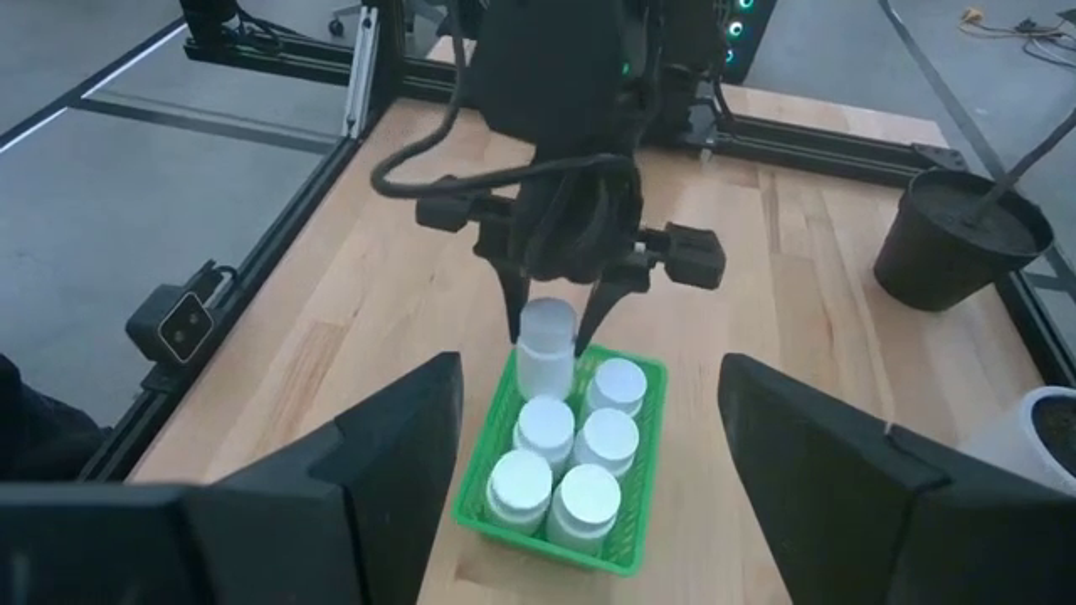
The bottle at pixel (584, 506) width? 3.8 cm
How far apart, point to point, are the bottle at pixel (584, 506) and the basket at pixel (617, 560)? 3.9 cm
